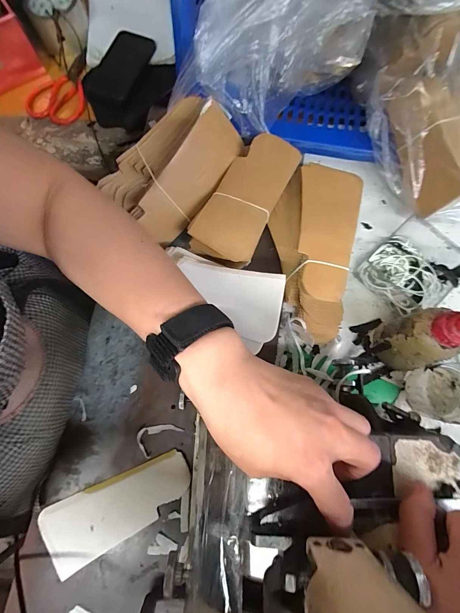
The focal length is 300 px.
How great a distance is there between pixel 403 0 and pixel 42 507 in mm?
658

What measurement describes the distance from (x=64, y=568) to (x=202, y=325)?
35.1 cm

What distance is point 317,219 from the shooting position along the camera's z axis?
1.269ft

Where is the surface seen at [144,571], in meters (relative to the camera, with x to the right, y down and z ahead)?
(-0.095, 0.295, 0.332)

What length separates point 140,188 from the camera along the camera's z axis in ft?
1.345

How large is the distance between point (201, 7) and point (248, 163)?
16.5 cm

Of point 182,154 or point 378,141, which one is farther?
point 378,141

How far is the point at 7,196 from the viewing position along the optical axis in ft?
0.739

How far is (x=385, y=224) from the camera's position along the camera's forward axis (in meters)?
0.437

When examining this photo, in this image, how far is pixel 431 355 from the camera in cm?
30.8

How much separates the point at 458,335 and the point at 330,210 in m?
0.205

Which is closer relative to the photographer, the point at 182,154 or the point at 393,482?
the point at 393,482

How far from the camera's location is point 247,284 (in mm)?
342

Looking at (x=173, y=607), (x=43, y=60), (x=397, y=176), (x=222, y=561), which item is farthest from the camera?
(x=43, y=60)

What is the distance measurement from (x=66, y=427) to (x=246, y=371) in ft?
0.987

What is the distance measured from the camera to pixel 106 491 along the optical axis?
0.354m

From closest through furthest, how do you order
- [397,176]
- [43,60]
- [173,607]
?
[173,607] → [397,176] → [43,60]

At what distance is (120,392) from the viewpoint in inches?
15.10

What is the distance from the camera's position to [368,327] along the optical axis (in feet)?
1.309

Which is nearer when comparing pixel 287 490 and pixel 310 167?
pixel 287 490

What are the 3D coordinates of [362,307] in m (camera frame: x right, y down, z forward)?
(0.182, 0.001, 0.410)

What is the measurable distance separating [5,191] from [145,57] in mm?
514

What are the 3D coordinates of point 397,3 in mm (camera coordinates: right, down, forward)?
(165, -299, 296)
